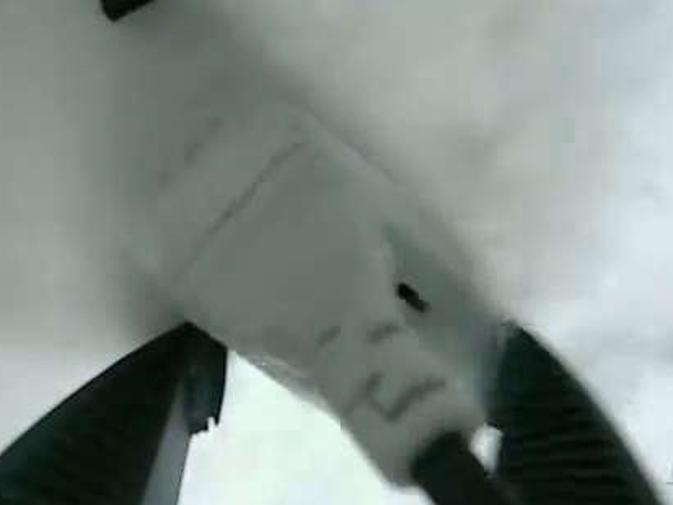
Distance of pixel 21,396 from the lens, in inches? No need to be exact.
~4 inches
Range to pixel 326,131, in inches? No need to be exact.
~4 inches
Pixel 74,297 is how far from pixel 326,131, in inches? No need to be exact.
~2 inches
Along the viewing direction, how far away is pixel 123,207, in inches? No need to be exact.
~4 inches
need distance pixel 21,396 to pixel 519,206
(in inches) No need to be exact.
~3 inches
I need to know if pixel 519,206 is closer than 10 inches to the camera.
yes
